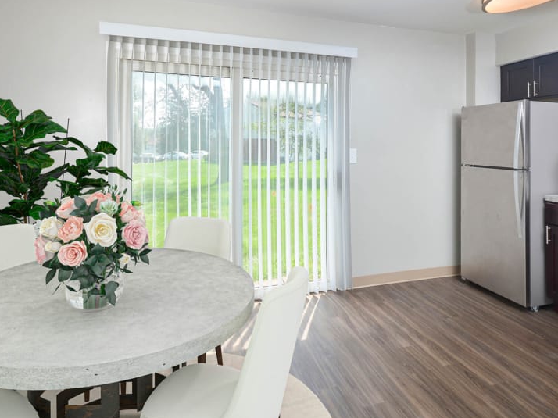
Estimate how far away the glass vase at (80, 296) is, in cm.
136.5
